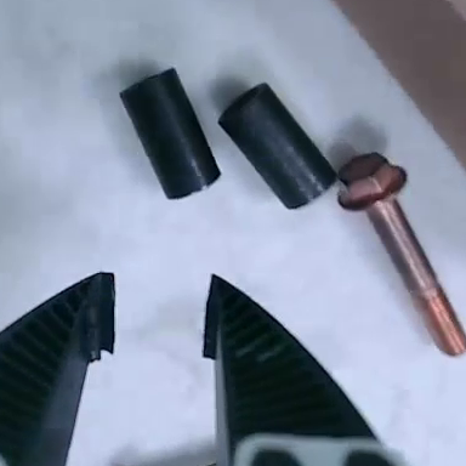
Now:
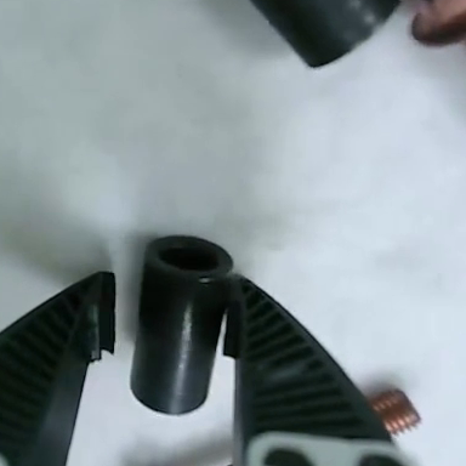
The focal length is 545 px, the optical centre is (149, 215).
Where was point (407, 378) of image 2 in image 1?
hidden
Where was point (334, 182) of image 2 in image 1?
[282, 280]
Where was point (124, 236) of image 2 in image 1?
[153, 294]
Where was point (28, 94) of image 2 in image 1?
[117, 202]
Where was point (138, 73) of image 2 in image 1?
[183, 201]
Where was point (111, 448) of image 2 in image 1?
[109, 448]
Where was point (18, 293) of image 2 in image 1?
hidden
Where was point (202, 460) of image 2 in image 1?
[171, 465]
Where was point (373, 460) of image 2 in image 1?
on the gripper
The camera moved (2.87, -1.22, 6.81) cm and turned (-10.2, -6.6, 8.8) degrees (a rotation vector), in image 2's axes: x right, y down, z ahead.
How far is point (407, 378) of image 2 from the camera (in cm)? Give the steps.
Match in image 1: hidden, so can't triangulate
Depth by eye ≈ 12.4 cm
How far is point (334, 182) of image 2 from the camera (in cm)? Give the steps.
Match in image 1: (282, 280)
Lens distortion: small
Without the rotation = (282, 280) rotated by (10.2, 6.6, -8.8) degrees = (352, 157)
Parallax in y = 157 − 182 = -25 px
Pixels from centre = 157 − 215 = -58 px
Depth = (focal length × move down − pixels from centre × move ahead) ÷ parallax = (545 × (-1.22) − (-58) × 6.81) ÷ (-25) = (-664.9 − (-394.98)) ÷ (-25) = -269.92 ÷ (-25) = 10.8 cm
